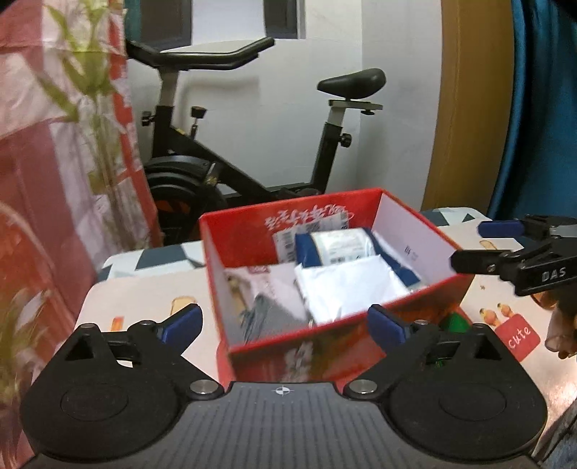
What distance separates the red cardboard box near [325, 342] from the camera? Answer in cm. Roughly is fine. -> The camera is 23 cm from the red cardboard box near [325, 342].
Between the exercise bike near [231, 172] and the red cardboard box near [325, 342], how far is it? Answer in cm. Roughly is fine. -> Somewhere around 80 cm.
What distance separates the table near [144, 296] from the camera? Answer in cm. Roughly is fine. -> Approximately 41 cm.
Need the camera-distance difference: the white label near [338, 245] minus the pink-white pack near [263, 285]. Answer in cm. Roughly is fine. -> 5 cm farther.
Say how far the white plastic pouch near [346, 289] is from the pink-white pack near [263, 285]. Answer in cm. Roughly is fine. -> That's roughly 11 cm.
How far would I have to move to get from the table near [144, 296] to the spot at [496, 139] in a straight line? Answer in cm. Roughly is fine. -> Close to 108 cm.
From this vantage point, how far off is the exercise bike near [231, 172]? Answer in cm. Roughly is fine. -> Roughly 92 cm from the viewpoint.
How far from the camera would you say the white plastic pouch near [346, 289] is? Answer in cm. Roughly is fine. -> The depth is 35 cm.
